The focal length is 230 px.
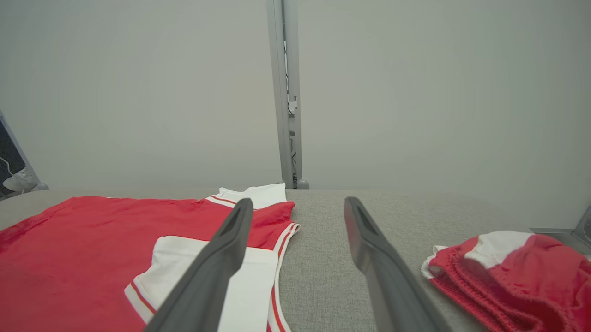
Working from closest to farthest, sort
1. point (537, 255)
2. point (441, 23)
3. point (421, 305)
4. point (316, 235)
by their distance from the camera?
point (421, 305)
point (537, 255)
point (316, 235)
point (441, 23)

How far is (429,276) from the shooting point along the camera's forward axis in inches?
8.79

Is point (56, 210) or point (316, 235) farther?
point (56, 210)

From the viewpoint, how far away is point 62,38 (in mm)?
625

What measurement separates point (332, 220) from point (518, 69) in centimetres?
63.6

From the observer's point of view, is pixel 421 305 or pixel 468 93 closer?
pixel 421 305

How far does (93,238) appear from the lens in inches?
12.37

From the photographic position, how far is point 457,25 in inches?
20.48

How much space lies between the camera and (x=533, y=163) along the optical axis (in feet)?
2.055

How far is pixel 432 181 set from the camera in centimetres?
69.4

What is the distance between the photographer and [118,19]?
0.597 m

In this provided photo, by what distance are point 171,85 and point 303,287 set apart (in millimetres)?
688

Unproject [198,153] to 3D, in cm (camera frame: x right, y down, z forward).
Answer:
(-31.4, -9.9, 74.1)

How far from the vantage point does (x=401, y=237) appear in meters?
0.296

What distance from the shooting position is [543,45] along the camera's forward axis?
1.659 ft

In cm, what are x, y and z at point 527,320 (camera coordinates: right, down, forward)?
(17.8, 10.5, 16.3)

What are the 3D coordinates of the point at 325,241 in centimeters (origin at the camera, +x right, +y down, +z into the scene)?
(4.0, 7.5, 29.4)

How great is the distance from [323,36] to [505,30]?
0.429 meters

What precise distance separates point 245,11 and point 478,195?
848 millimetres

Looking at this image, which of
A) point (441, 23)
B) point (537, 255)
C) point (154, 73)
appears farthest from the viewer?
point (154, 73)

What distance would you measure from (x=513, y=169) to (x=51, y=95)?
1455 mm

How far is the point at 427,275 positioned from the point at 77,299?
1.174 ft

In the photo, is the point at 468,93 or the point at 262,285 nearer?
the point at 262,285
